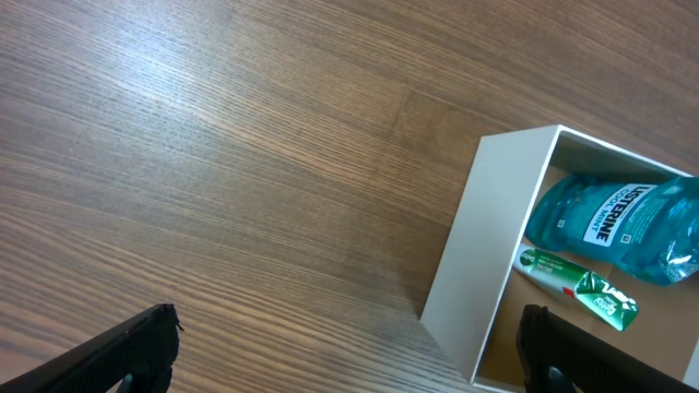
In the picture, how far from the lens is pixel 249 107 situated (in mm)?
302

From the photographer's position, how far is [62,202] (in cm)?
28.7

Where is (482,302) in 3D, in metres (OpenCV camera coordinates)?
(0.092, 0.074, 0.246)

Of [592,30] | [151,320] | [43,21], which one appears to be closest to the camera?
[151,320]

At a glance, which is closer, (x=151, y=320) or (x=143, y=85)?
(x=151, y=320)

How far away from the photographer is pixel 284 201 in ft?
1.02

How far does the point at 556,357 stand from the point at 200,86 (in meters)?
0.30

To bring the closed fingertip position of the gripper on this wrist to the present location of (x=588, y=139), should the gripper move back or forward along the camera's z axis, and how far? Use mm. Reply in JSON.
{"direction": "forward", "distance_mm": 134}

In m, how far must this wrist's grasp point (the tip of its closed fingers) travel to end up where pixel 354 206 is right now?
0.23

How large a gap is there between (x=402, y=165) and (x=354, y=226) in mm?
71

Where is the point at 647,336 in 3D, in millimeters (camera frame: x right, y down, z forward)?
(257, 121, 303)

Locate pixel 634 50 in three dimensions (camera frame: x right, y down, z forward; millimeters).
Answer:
(282, -146, 348)

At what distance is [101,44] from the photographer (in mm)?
284

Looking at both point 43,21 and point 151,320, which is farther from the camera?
point 43,21

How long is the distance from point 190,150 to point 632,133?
0.42 metres

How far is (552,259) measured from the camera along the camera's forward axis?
0.945 ft

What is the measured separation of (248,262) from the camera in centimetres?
31.1

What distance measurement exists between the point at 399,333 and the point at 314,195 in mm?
153

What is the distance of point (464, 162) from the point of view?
0.33 meters

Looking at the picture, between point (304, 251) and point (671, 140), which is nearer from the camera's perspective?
point (304, 251)

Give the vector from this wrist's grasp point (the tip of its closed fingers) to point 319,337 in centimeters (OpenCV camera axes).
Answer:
(-2.7, 9.5, 22.9)

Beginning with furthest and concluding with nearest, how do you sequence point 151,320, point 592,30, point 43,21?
1. point 592,30
2. point 43,21
3. point 151,320

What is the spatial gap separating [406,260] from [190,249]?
0.19 metres

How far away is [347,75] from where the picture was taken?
12.28 inches

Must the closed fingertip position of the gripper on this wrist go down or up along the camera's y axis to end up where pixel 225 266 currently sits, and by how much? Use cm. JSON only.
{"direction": "down", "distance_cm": 2.7}

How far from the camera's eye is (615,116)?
0.35m

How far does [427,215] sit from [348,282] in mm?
95
